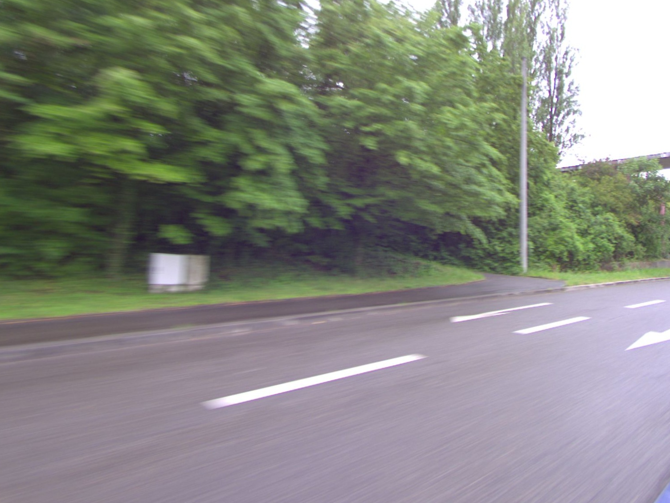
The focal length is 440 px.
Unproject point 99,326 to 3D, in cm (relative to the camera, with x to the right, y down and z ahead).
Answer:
(-390, 119, 744)

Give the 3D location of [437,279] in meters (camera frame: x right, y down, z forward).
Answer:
(3.86, 1.01, 16.51)

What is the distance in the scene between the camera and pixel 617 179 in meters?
30.0

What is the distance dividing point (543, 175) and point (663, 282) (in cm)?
876

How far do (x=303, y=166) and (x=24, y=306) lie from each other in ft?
23.9

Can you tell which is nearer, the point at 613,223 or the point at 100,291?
the point at 100,291

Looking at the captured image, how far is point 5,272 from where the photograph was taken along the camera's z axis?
34.4 ft

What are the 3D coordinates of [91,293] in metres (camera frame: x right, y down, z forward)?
(-5.73, 0.96, 10.59)

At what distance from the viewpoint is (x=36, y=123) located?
8934 millimetres

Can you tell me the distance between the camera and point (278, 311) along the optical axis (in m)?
9.33

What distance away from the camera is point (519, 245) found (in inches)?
914

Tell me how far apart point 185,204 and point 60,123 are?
462 cm

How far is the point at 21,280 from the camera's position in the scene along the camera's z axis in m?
10.7

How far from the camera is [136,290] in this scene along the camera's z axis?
11468 millimetres

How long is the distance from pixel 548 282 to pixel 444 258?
7.94 meters

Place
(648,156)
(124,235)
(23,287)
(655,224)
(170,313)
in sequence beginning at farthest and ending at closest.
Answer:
(648,156)
(655,224)
(124,235)
(23,287)
(170,313)

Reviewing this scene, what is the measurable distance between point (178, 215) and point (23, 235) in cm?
433

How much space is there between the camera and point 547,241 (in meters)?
24.1

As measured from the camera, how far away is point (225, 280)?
13.8 metres

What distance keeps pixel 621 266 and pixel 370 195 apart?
19.2 meters

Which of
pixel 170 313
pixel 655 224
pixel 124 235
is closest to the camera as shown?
pixel 170 313

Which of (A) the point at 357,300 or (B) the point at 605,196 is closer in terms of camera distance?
(A) the point at 357,300

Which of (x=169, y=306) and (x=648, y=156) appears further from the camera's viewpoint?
(x=648, y=156)
